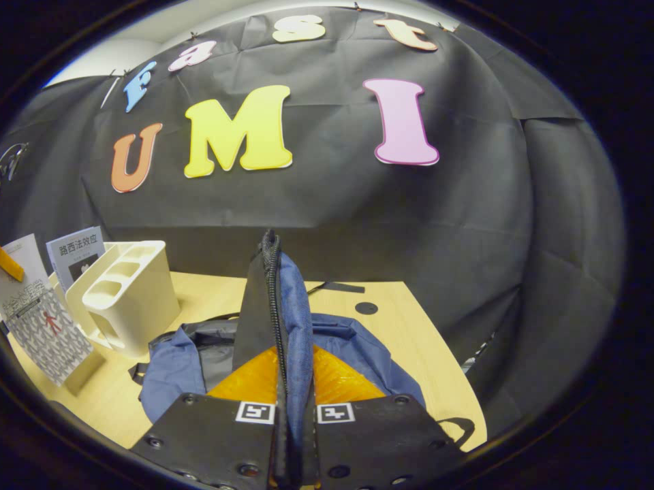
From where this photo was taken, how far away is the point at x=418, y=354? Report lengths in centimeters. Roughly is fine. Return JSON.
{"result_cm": 35}
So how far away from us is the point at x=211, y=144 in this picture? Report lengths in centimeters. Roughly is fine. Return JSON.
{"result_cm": 55}
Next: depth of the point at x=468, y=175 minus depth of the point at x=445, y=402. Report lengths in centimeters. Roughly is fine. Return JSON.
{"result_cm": 27}
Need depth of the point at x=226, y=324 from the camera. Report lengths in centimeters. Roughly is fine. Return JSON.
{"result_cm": 34}
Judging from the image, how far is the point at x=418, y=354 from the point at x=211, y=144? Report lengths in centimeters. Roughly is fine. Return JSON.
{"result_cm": 80}
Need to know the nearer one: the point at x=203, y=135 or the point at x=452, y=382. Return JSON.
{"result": "point at x=452, y=382"}
